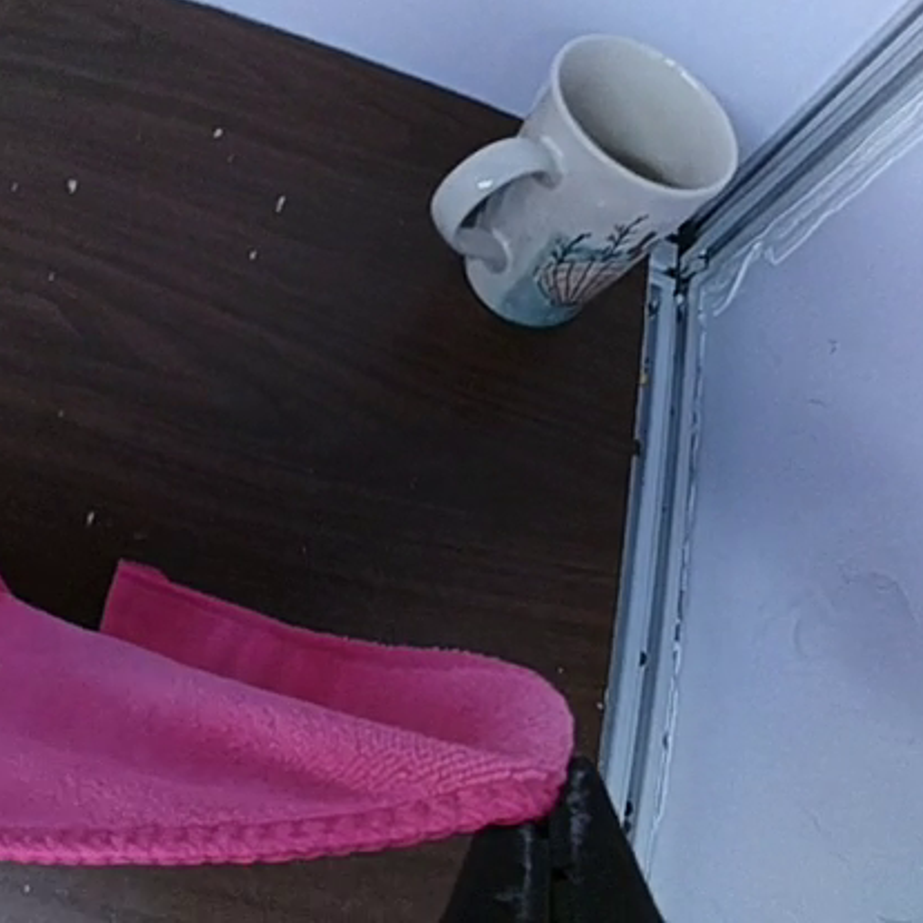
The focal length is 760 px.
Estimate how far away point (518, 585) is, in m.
0.348
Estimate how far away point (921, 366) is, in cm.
31.5
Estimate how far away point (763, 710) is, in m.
0.332
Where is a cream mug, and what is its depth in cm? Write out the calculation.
Position in the image: (551, 210)
Endpoints: (525, 126), (648, 249)
Span in pixels = sqrt((648 - 525)^2 + (249 - 126)^2) = 174 px
True span ≈ 7.7 cm
Distance from the camera = focal length * true span / span in pixels = 760 * 7.7 / 174 = 33.6 cm
